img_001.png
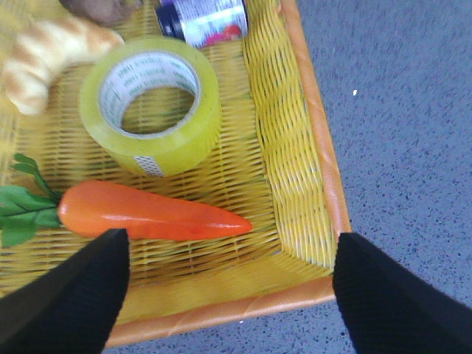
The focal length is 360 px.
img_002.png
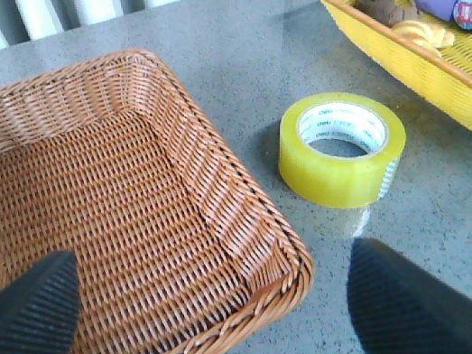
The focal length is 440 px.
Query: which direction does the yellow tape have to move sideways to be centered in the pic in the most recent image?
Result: left
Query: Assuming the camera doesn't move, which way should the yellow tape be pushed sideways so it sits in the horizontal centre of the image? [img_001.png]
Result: right
